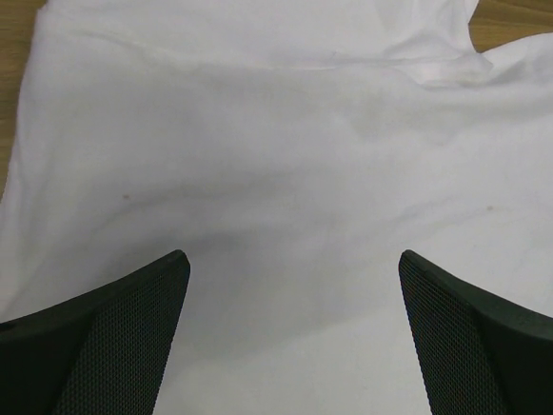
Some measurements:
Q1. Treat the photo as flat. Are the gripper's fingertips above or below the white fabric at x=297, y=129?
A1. Below

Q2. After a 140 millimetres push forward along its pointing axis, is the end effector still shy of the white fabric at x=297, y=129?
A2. No

